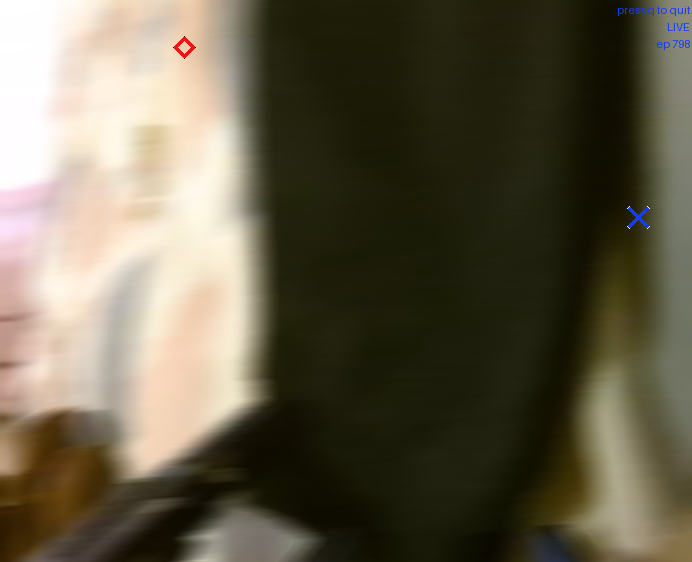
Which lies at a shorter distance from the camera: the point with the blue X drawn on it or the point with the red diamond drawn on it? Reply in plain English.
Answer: Between the point with the blue X drawn on it and the point with the red diamond drawn on it, the one closer to the camera is the point with the blue X drawn on it.
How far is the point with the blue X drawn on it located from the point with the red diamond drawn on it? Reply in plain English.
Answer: Measured point to point, the point with the blue X drawn on it and the point with the red diamond drawn on it are 40.2 cm apart.
